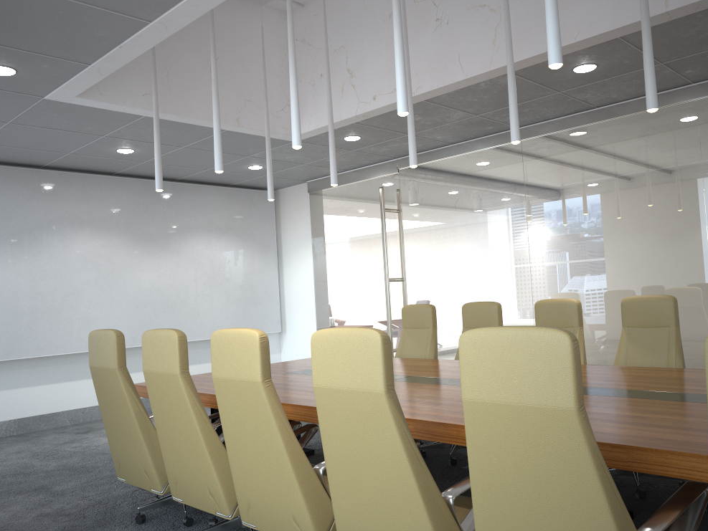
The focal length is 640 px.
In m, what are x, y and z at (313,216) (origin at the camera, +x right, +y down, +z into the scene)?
(-0.69, -0.83, 10.66)

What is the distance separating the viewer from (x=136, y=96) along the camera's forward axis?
6229 mm

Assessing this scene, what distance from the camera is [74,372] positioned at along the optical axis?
8.72 m

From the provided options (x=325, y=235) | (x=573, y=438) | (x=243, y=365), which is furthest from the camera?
(x=325, y=235)

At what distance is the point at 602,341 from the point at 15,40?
6394 millimetres

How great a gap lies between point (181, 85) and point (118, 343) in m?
3.36

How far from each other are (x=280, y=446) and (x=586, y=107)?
18.7ft

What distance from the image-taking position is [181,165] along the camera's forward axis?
8.92 m

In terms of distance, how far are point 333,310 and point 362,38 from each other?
15.5 ft

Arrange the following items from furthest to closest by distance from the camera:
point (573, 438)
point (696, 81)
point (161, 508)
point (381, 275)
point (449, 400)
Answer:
point (381, 275) → point (696, 81) → point (161, 508) → point (449, 400) → point (573, 438)

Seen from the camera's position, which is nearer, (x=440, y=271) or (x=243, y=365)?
(x=243, y=365)

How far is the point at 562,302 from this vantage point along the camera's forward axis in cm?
569

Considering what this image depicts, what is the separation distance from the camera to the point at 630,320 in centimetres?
527

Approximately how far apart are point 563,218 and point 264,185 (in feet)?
17.2

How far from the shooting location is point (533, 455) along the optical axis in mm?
2138

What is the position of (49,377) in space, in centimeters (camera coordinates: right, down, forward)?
(-408, 150, 849)

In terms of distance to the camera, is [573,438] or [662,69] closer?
[573,438]

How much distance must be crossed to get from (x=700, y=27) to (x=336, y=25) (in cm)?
369

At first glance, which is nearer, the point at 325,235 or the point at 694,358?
the point at 694,358

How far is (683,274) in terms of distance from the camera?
21.8ft

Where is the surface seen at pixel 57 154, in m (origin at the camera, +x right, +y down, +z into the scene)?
(-3.70, -1.38, 7.91)

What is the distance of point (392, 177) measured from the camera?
9424 mm

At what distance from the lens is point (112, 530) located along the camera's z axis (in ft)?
14.5
